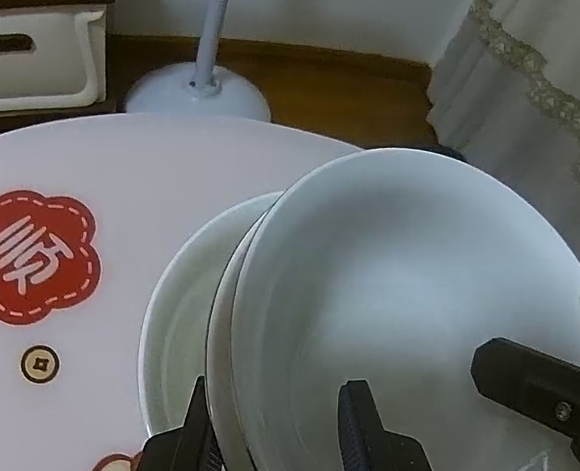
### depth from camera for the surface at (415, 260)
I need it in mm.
159 millimeters

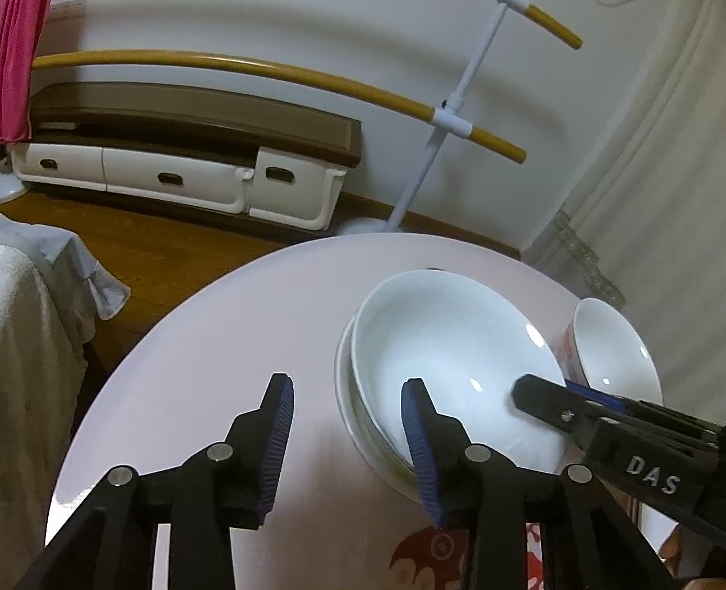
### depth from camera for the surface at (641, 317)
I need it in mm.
941 millimeters

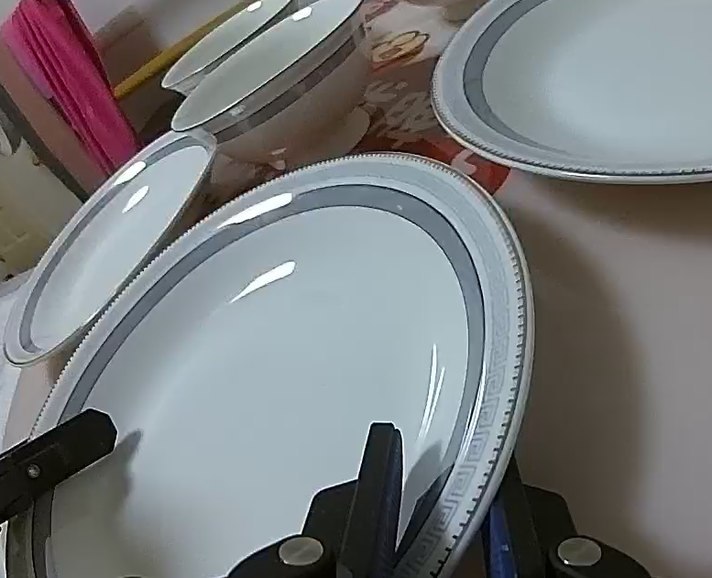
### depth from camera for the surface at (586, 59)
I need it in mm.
222 millimeters

